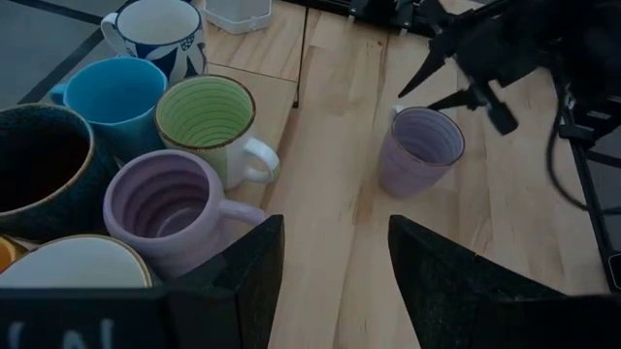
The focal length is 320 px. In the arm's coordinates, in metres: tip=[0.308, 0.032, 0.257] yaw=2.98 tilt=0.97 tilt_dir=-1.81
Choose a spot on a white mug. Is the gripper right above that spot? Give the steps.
White mug: pixel (153, 32)
Spot straight below the gripper: (294, 344)
Error right in the picture ~ -0.166 m
Error up in the picture ~ 0.261 m
Picture right, in the arm's axes = (cos(yaw), sin(yaw)) = (cos(2.98), sin(2.98)) = (-0.987, 0.161)
Picture up, in the arm's axes = (-sin(yaw), cos(yaw)) = (-0.161, -0.987)
Move = error right * picture right + error up * picture up = -0.166 * (-0.987, 0.161) + 0.261 * (-0.161, -0.987) = (0.122, -0.284) m
New position = tip + move = (0.308, 0.032) + (0.122, -0.284) = (0.430, -0.252) m
Distance to move = sqrt(0.122**2 + (-0.284)**2) = 0.309 m
Lined up (within 0.02 m)? 0.309 >= 0.02, so no
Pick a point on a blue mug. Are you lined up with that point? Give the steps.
Blue mug: pixel (113, 92)
Spot straight below the gripper: (294, 344)
Error right in the picture ~ -0.202 m
Error up in the picture ~ 0.205 m
Picture right, in the arm's axes = (cos(yaw), sin(yaw)) = (cos(2.98), sin(2.98)) = (-0.987, 0.161)
Picture up, in the arm's axes = (-sin(yaw), cos(yaw)) = (-0.161, -0.987)
Move = error right * picture right + error up * picture up = -0.202 * (-0.987, 0.161) + 0.205 * (-0.161, -0.987) = (0.166, -0.235) m
New position = tip + move = (0.308, 0.032) + (0.166, -0.235) = (0.474, -0.203) m
Distance to move = sqrt(0.166**2 + (-0.235)**2) = 0.288 m
Lined up (within 0.02 m)? 0.288 >= 0.02, so no
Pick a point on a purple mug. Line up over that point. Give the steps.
Purple mug: pixel (167, 206)
Spot straight below the gripper: (294, 344)
Error right in the picture ~ -0.127 m
Error up in the picture ~ 0.097 m
Picture right, in the arm's axes = (cos(yaw), sin(yaw)) = (cos(2.98), sin(2.98)) = (-0.987, 0.161)
Picture up, in the arm's axes = (-sin(yaw), cos(yaw)) = (-0.161, -0.987)
Move = error right * picture right + error up * picture up = -0.127 * (-0.987, 0.161) + 0.097 * (-0.161, -0.987) = (0.110, -0.116) m
New position = tip + move = (0.308, 0.032) + (0.110, -0.116) = (0.418, -0.084) m
Distance to move = sqrt(0.110**2 + (-0.116)**2) = 0.160 m
Already lined up (within 0.02 m)? 0.160 >= 0.02, so no
